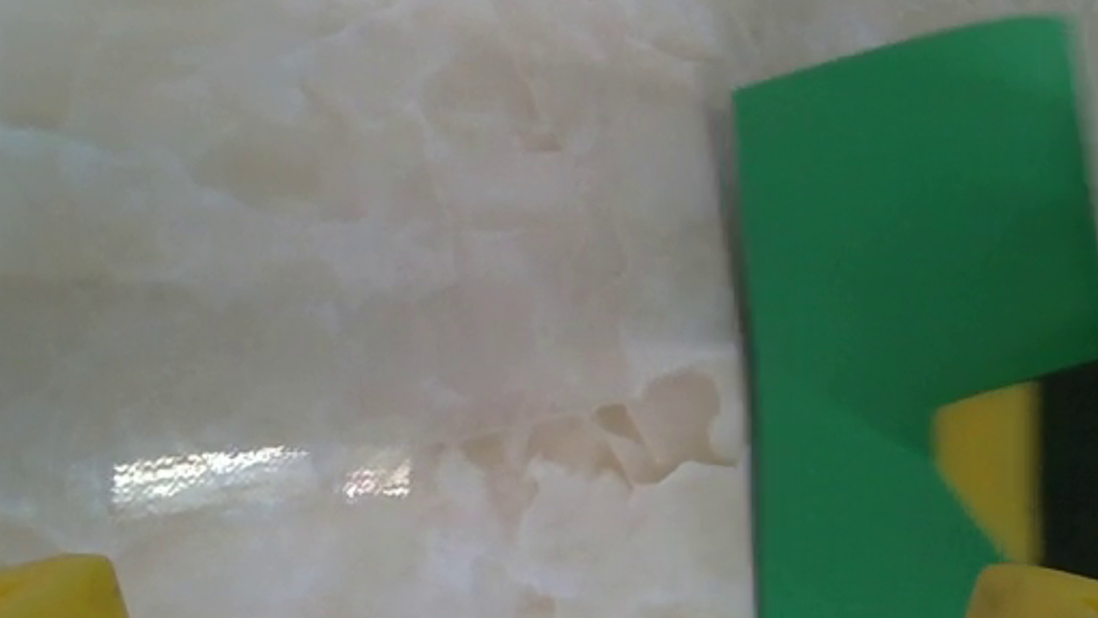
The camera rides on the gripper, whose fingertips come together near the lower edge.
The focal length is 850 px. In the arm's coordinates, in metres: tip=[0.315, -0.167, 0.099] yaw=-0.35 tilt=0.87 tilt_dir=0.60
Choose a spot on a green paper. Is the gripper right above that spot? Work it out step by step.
Green paper: at (924, 274)
Going straight down, the gripper lands at: (295, 548)
Error right in the picture: about 0.125 m
Error up in the picture: about 0.060 m
Picture right, in the arm's axes = (cos(yaw), sin(yaw)) = (cos(-0.35), sin(-0.35)) = (0.939, -0.343)
Picture up, in the arm's axes = (-sin(yaw), cos(yaw)) = (0.343, 0.939)
Move = error right * picture right + error up * picture up = 0.125 * (0.939, -0.343) + 0.060 * (0.343, 0.939) = (0.138, 0.013) m
Target = tip + move = (0.315, -0.167) + (0.138, 0.013) = (0.453, -0.154) m
Length of the move = sqrt(0.138^2 + 0.013^2) = 0.139 m
Lined up (within 0.02 m)? 0.139 >= 0.02, so no
